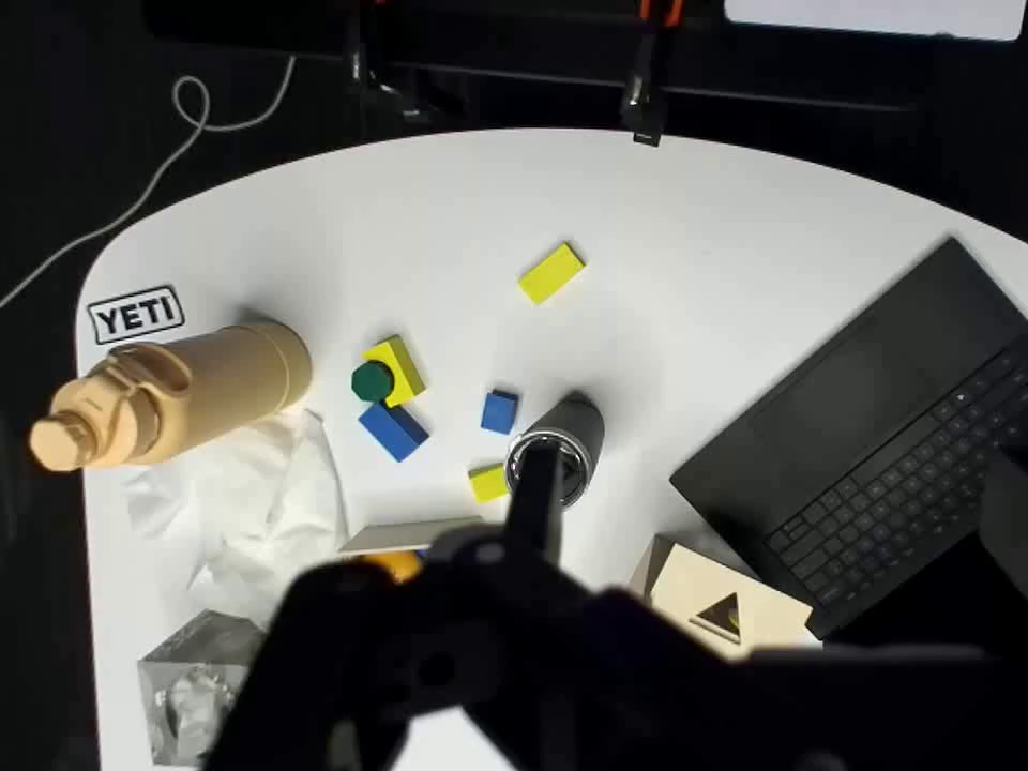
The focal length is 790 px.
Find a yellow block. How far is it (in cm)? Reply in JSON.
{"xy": [552, 275], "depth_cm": 74.0}
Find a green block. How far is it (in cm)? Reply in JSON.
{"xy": [371, 380], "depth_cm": 76.0}
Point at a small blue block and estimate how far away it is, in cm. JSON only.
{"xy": [498, 411], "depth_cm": 77.1}
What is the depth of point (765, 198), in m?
0.710
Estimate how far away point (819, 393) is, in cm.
74.2
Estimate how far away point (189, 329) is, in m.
0.800
